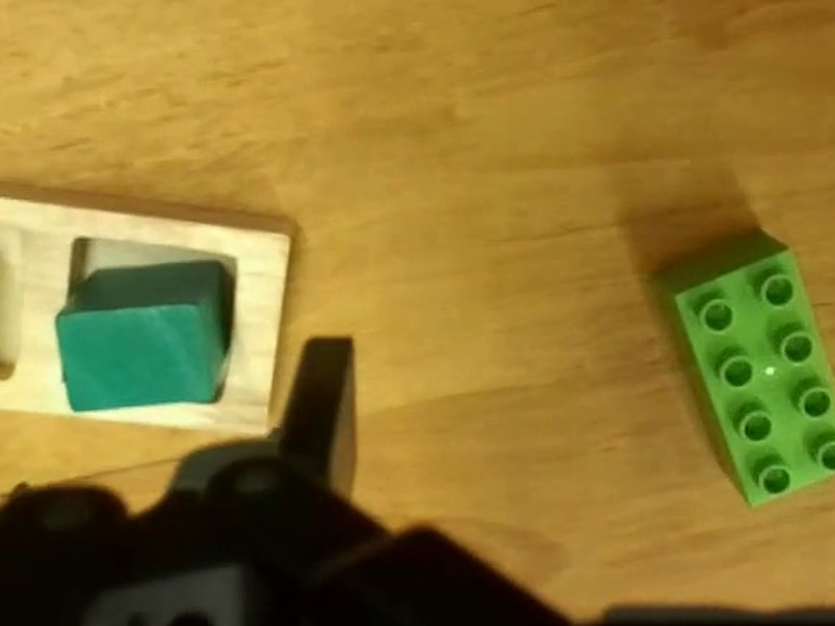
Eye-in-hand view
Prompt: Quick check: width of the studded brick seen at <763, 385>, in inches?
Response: 1.2in

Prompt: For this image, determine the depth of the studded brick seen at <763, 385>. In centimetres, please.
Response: 26.5cm

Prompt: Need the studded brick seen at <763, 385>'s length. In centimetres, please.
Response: 6.6cm

